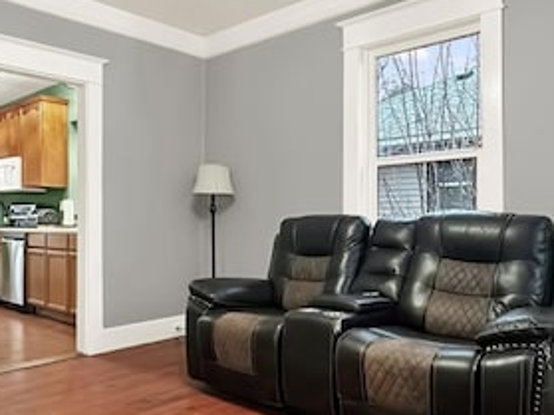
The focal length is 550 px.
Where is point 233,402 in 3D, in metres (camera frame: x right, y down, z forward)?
(-0.25, 1.08, 2.93)

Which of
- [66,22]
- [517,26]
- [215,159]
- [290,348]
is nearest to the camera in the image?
[290,348]

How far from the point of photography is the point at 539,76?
3.15m

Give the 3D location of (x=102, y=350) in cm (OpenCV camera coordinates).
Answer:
(-134, 110, 403)

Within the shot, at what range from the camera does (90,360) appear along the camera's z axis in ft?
12.5

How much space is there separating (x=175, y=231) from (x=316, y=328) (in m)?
2.31

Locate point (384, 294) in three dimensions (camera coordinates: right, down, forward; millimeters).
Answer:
(565, 481, 2969)

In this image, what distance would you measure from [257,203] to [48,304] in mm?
2519

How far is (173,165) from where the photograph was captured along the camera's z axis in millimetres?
4643

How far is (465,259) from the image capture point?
2.82 m

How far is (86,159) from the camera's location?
159 inches

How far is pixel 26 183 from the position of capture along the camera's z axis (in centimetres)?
603

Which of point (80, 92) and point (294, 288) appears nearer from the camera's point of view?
point (294, 288)

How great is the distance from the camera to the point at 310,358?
8.44 feet

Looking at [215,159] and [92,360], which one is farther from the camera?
[215,159]

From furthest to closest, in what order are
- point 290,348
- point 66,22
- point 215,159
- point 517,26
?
point 215,159
point 66,22
point 517,26
point 290,348

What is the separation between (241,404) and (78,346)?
1.75m

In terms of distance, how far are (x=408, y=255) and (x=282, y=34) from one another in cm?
213

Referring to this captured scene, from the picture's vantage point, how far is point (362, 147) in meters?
3.91

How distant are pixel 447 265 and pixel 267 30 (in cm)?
248

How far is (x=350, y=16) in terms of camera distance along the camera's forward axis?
3968 millimetres

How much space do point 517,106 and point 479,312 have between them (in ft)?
4.12

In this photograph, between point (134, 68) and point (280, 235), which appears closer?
point (280, 235)
